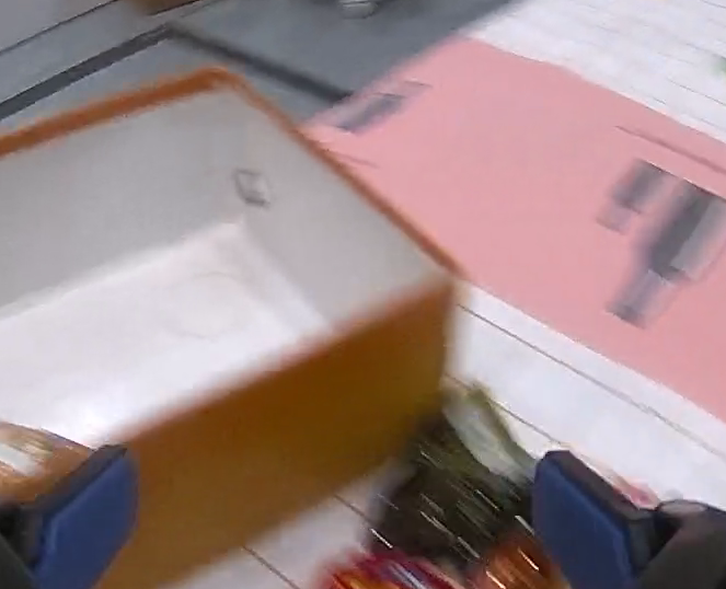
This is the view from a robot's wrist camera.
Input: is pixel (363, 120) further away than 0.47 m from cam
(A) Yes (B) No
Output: A
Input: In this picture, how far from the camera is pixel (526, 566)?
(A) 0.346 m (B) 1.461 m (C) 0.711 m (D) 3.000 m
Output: A
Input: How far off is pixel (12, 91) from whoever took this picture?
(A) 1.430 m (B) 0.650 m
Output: A
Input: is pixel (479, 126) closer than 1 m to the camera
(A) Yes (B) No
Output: A
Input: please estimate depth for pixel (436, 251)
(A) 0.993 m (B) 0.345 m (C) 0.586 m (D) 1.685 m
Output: B
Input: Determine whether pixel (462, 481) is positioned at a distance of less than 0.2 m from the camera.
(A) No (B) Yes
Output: A
